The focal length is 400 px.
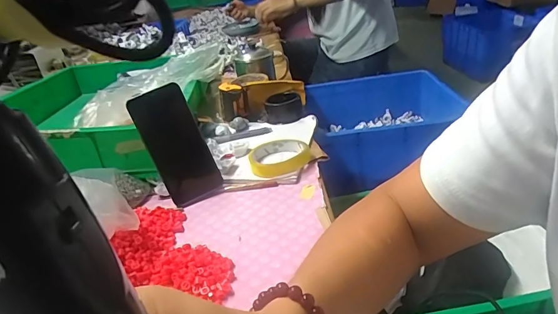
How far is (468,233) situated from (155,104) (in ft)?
1.468

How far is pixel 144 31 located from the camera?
1.461 meters

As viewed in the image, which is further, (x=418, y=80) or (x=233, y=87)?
(x=418, y=80)

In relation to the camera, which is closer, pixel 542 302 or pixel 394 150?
pixel 542 302

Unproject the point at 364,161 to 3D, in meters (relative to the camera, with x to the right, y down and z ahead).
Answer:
(0.234, 0.013, 1.094)

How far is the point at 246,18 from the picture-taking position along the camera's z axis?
6.197ft

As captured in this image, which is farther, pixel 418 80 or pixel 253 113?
pixel 418 80

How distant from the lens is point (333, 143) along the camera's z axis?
1.068 meters

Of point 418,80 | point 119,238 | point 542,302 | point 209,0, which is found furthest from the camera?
point 209,0

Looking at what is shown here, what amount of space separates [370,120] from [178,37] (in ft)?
2.444

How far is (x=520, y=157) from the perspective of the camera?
0.797ft

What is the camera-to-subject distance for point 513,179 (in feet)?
0.824

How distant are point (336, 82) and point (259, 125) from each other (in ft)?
2.603

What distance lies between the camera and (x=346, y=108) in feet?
4.904

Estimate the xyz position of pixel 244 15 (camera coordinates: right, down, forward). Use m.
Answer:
(-0.161, -0.668, 1.883)

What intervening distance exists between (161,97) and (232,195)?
0.577ft

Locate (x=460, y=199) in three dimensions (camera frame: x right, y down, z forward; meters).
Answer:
(0.126, 0.029, 0.277)

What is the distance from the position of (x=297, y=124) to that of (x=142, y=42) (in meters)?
0.873

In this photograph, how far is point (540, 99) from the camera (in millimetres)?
226

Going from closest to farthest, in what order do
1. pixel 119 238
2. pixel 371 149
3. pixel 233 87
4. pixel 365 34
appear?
pixel 119 238
pixel 233 87
pixel 371 149
pixel 365 34

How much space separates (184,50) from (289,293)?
48.01 inches

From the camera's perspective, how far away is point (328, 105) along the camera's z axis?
58.61 inches

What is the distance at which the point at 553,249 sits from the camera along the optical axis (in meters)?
0.266
